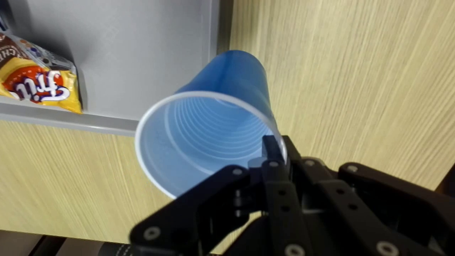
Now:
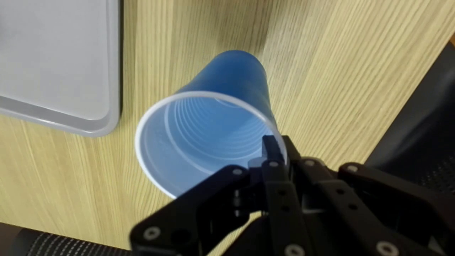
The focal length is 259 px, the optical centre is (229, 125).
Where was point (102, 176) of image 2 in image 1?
hidden
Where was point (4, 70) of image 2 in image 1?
[100, 89]
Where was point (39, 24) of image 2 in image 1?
[135, 37]
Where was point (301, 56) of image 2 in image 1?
[412, 19]
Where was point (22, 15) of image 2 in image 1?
[119, 31]
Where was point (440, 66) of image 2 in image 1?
out of view
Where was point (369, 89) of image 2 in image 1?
out of view
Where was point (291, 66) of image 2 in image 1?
[400, 33]
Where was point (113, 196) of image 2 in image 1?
hidden
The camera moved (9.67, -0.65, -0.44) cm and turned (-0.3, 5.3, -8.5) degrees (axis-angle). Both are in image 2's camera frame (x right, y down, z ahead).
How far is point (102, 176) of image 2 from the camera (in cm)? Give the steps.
Same point in image 1: hidden, so can't triangulate
Estimated depth ≈ 45.4 cm
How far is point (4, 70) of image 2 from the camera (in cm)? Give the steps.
Same point in image 1: (100, 89)
Lens distortion: small
With the camera's turn undone = (100, 89) rotated by (0.3, -5.3, 8.5) degrees = (76, 64)
Parallax in x = 76 − 4 = 72 px
Pixels from centre = 76 − 229 = -153 px
Depth = (focal length × move right − pixels from centre × move ahead) / parallax = (259 × 9.67 − (-153) × (-0.44)) / 72 = (2504.53 − 67.32) / 72 = 2437.21 / 72 = 33.9 cm
